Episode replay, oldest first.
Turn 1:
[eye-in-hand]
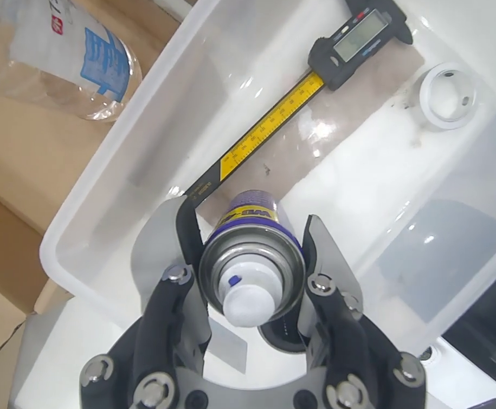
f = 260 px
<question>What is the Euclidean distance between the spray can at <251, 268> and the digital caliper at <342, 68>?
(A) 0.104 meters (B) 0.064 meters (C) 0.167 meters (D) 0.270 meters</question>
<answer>(C) 0.167 meters</answer>
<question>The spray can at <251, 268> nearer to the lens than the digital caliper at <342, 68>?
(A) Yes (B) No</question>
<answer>(A) Yes</answer>
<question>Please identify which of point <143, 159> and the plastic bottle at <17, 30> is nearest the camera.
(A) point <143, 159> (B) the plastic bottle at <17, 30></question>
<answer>(B) the plastic bottle at <17, 30></answer>
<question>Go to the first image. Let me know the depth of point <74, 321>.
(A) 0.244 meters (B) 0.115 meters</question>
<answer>(A) 0.244 meters</answer>
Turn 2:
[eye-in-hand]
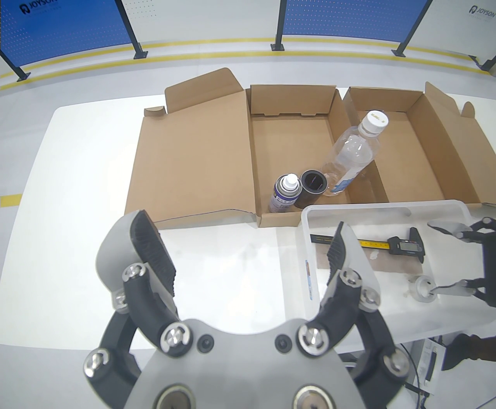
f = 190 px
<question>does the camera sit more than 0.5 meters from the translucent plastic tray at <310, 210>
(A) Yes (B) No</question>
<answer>(B) No</answer>
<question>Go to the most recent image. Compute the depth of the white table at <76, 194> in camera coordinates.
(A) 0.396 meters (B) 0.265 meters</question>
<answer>(A) 0.396 meters</answer>
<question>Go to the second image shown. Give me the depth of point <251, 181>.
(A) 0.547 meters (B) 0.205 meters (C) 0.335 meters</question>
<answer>(C) 0.335 meters</answer>
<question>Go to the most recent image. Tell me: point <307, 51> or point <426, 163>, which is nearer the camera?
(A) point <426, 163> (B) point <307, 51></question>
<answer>(A) point <426, 163></answer>
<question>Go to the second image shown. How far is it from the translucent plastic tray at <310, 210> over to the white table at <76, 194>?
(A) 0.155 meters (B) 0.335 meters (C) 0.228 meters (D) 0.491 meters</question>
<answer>(D) 0.491 meters</answer>
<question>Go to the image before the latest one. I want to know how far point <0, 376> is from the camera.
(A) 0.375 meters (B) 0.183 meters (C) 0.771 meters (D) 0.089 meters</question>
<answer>(B) 0.183 meters</answer>
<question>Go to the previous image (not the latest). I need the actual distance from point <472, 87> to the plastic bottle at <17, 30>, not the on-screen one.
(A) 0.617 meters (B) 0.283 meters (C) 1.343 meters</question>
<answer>(B) 0.283 meters</answer>
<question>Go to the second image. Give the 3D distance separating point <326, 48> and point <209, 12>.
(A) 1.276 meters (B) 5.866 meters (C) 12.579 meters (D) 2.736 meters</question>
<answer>(A) 1.276 meters</answer>
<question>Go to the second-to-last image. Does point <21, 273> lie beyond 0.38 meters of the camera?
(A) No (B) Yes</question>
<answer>(A) No</answer>
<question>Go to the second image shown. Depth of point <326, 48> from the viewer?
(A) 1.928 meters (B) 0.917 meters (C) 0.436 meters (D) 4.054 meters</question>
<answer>(A) 1.928 meters</answer>
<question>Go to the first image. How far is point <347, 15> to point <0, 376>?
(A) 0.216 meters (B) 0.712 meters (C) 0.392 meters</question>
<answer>(C) 0.392 meters</answer>
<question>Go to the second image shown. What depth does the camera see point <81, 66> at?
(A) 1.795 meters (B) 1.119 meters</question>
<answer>(A) 1.795 meters</answer>
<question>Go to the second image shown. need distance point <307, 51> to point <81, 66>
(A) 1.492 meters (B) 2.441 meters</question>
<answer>(B) 2.441 meters</answer>
